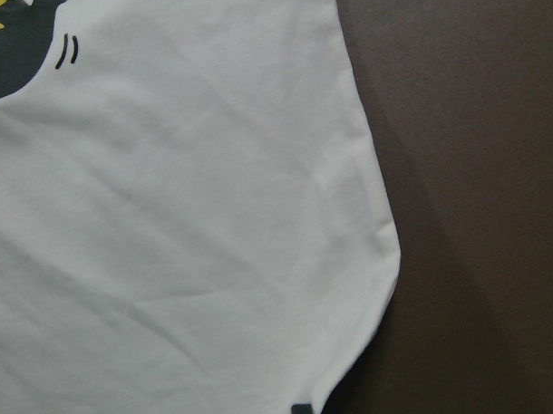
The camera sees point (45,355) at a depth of 24.2 cm.
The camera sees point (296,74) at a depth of 22.6 cm.
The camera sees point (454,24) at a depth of 21.3 cm.
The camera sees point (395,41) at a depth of 21.8 cm.
